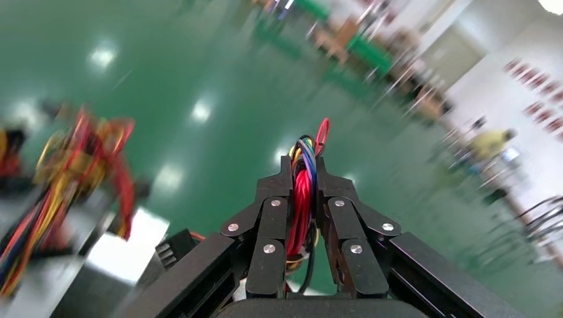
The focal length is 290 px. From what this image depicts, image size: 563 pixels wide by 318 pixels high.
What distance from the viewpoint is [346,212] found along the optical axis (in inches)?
4.11

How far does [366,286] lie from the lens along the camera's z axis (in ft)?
0.242
